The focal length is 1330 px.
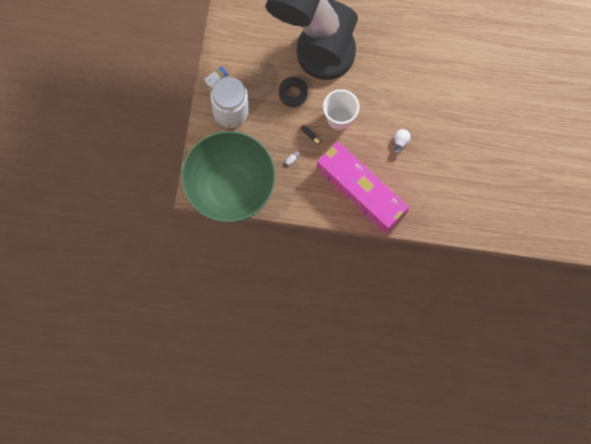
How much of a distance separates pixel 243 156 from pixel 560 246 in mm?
694

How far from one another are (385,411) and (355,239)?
44.7cm

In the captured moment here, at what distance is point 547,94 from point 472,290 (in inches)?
27.71

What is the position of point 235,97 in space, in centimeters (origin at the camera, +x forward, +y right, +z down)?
(272.3, -12.2, -25.5)

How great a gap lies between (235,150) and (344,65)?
300mm

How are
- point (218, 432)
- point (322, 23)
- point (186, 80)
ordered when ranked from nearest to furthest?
1. point (322, 23)
2. point (218, 432)
3. point (186, 80)

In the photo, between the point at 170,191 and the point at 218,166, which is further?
the point at 170,191

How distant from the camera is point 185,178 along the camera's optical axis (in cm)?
274.1

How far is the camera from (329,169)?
2.75m

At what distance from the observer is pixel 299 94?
2.84 m

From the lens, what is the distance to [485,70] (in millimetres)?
2876

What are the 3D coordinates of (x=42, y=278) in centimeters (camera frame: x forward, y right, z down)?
(339.0, -64.6, 14.5)

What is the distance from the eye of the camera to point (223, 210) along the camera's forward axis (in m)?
2.78

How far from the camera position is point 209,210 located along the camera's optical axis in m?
2.77

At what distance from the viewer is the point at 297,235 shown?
3427 millimetres

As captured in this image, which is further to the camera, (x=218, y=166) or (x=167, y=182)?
(x=167, y=182)

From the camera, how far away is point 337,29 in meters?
2.73
